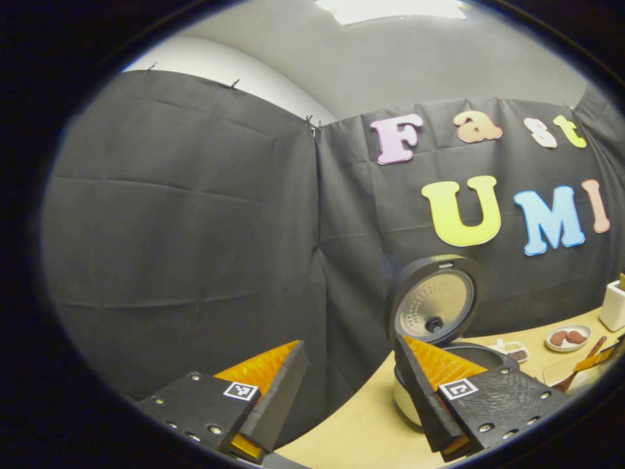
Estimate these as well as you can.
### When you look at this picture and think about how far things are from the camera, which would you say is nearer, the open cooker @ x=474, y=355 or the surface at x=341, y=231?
The open cooker @ x=474, y=355.

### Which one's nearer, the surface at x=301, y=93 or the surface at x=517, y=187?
The surface at x=517, y=187.

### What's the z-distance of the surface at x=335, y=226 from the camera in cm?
Approximately 99.9 centimeters.

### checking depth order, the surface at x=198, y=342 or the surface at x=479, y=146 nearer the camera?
The surface at x=198, y=342.

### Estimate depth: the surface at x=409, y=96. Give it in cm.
Approximately 206.3 centimeters.

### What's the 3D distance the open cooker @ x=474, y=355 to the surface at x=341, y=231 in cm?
Approximately 80.1 centimeters.

